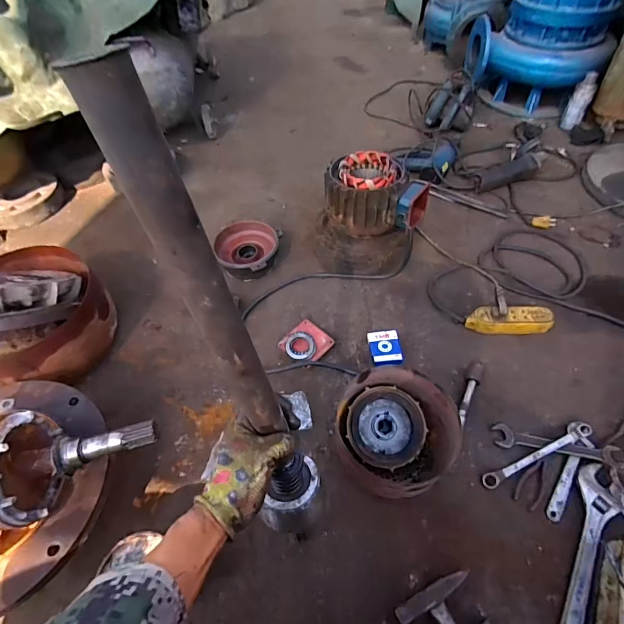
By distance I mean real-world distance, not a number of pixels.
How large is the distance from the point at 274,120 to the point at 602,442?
1520 millimetres

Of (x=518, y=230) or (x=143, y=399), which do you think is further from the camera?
(x=518, y=230)

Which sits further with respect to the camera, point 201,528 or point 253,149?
point 253,149

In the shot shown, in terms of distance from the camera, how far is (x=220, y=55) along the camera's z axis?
6.545 feet

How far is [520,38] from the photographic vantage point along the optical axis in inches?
54.72

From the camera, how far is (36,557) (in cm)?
56.5

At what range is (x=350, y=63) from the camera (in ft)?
5.425

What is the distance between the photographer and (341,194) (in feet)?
2.932

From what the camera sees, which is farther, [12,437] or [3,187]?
[3,187]

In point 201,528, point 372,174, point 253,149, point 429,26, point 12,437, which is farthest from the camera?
point 429,26

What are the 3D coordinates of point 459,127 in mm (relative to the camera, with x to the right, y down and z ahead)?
(524, -656, 1377)

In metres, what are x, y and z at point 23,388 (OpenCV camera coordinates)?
(-0.541, 0.143, 0.726)

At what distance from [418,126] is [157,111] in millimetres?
914

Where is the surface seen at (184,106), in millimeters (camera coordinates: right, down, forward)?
(-422, -679, 1282)

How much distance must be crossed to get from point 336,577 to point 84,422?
51.1 centimetres

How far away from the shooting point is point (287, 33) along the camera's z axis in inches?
85.93

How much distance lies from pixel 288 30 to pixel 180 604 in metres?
2.631

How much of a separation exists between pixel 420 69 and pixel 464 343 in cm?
149.3

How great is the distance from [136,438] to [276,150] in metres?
1.216

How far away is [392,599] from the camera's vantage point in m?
0.606

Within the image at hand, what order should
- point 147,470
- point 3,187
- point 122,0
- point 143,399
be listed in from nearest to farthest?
1. point 147,470
2. point 143,399
3. point 122,0
4. point 3,187

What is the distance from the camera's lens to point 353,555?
64.4cm

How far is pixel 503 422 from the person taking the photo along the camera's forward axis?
756mm
